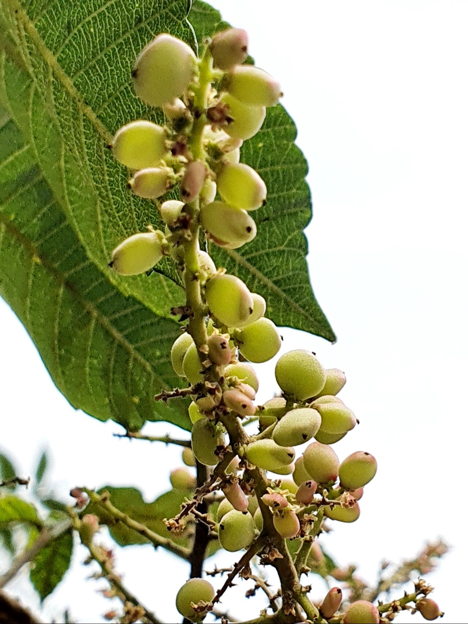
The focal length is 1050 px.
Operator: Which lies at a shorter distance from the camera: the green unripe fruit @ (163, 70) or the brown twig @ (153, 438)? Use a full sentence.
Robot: Of the green unripe fruit @ (163, 70) and the brown twig @ (153, 438), the one in front from the camera's view is the green unripe fruit.
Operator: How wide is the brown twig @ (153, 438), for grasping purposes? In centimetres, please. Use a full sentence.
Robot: A grasp on the brown twig @ (153, 438) requires a jaw opening of about 0.1 cm.
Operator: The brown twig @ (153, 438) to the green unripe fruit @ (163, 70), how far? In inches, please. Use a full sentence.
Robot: A string stretched from the brown twig @ (153, 438) to the green unripe fruit @ (163, 70) would measure 3.4 in.
